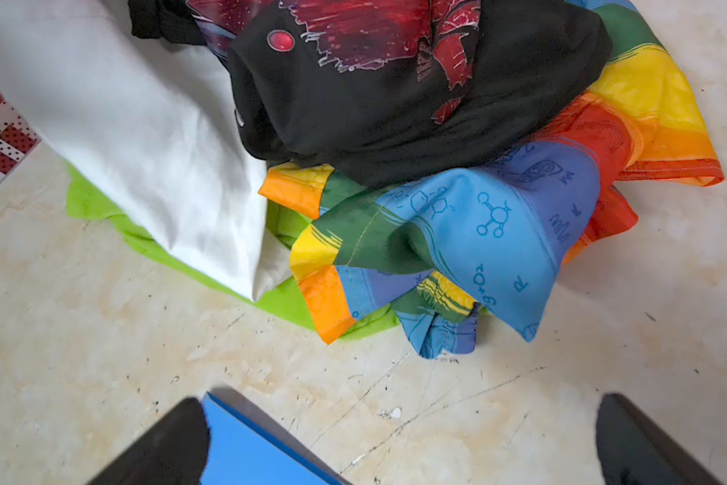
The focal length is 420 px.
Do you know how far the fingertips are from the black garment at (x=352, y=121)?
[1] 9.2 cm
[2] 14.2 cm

[2]

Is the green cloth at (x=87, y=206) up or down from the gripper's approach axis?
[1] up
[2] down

[2]

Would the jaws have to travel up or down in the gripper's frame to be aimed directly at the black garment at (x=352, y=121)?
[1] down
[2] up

[2]

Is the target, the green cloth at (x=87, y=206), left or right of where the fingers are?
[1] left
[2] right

[1]

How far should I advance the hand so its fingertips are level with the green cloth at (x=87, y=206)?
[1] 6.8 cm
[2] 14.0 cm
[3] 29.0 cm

[3]

